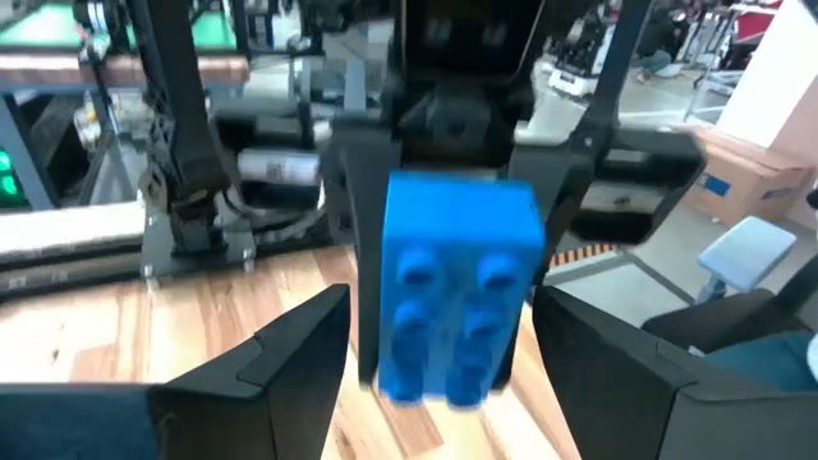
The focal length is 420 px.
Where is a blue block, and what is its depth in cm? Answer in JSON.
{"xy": [464, 235], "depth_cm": 8.4}
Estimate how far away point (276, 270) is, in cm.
51.7
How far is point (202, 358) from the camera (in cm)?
40.2
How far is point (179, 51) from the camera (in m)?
0.389
